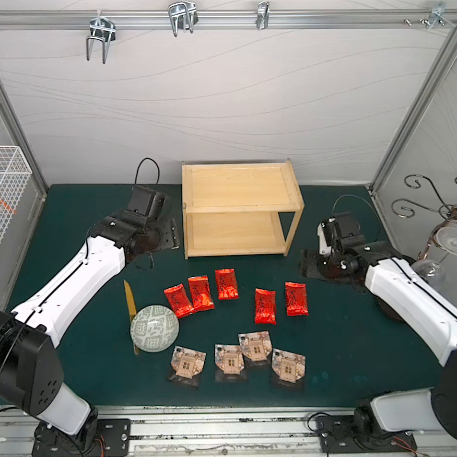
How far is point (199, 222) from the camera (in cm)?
111.3
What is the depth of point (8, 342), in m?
0.479
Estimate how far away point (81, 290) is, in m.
0.499
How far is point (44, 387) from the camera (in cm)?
44.5
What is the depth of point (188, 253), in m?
1.035
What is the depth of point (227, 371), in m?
0.839
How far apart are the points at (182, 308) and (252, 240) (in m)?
0.311
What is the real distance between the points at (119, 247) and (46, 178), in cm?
81.2
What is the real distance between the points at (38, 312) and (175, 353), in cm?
48.7
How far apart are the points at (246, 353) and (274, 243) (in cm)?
34.5
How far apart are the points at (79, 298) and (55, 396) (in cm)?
13.6
